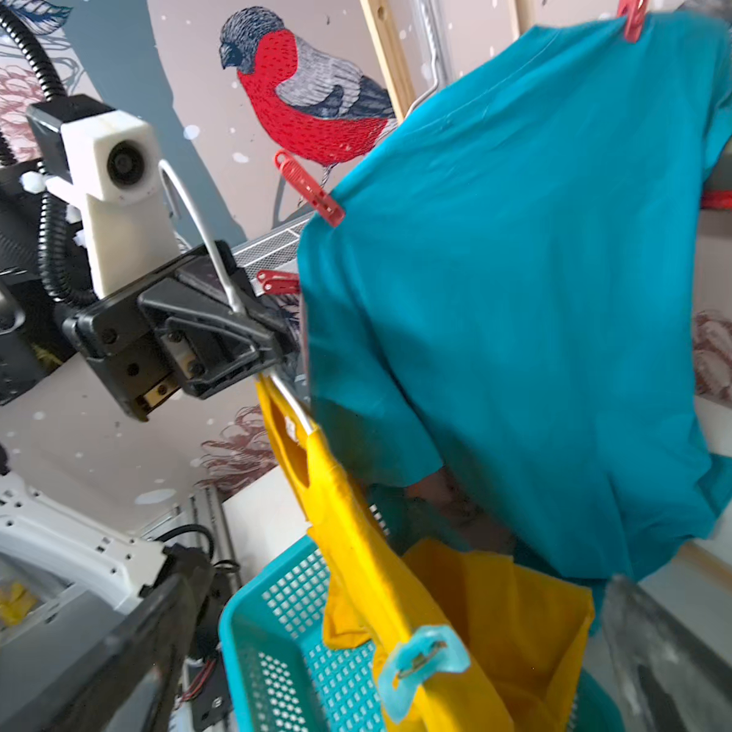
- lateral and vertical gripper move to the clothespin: Left by 57 mm and up by 60 mm
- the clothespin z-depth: 269 mm
